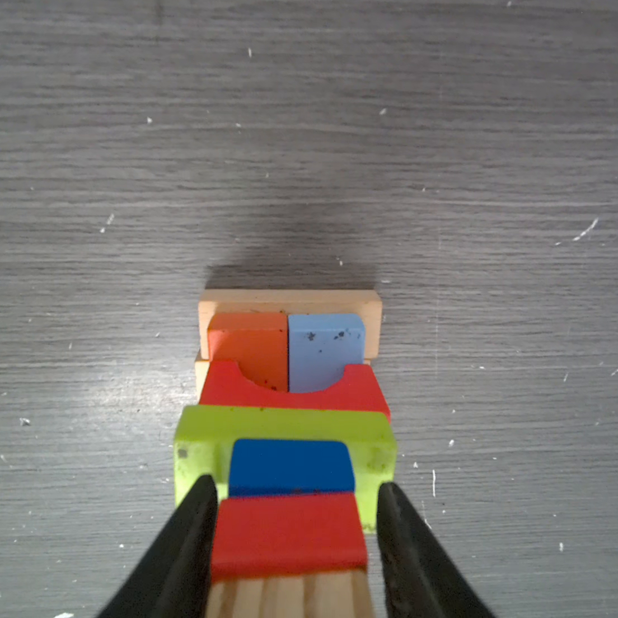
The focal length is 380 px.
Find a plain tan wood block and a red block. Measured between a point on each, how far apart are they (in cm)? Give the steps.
Plain tan wood block: at (294, 302), depth ≈ 15.3 cm
Red block: at (275, 535), depth ≈ 7.7 cm
Gap across the image ≈ 4.1 cm
Depth gap = 15.3 − 7.7 = 7.6 cm
Distance = √(gap across the image² + depth gap²) = √(4.1² + 7.6²) = 8.6 cm
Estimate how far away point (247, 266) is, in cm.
16.0
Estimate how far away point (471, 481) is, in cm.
20.0
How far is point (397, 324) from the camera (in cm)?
17.1
